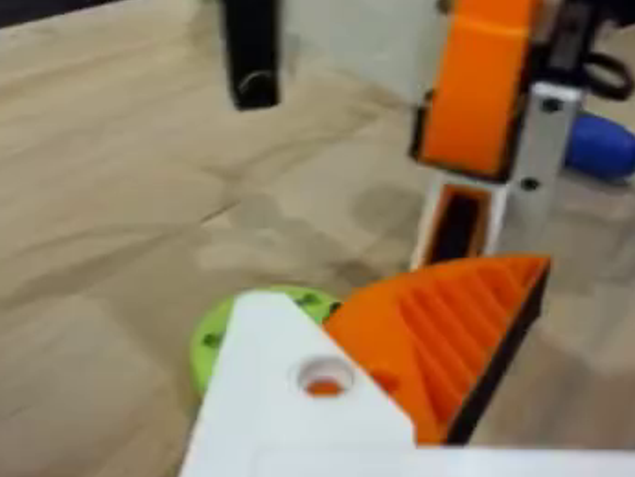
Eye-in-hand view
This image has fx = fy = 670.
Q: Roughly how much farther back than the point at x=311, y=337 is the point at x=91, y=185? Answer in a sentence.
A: The range offset of the point at x=91, y=185 beyond the point at x=311, y=337 is 0.346 m.
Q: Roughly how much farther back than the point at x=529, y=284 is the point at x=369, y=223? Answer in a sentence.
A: The range offset of the point at x=369, y=223 beyond the point at x=529, y=284 is 0.313 m.
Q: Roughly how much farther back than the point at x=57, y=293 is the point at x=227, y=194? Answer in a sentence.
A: The range offset of the point at x=227, y=194 beyond the point at x=57, y=293 is 0.084 m.
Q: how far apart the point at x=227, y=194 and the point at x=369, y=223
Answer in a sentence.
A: As the crow flies, the point at x=227, y=194 to the point at x=369, y=223 is 0.098 m.
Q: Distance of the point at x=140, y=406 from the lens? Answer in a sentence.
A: Relative to the camera, the point at x=140, y=406 sits at a depth of 0.331 m.
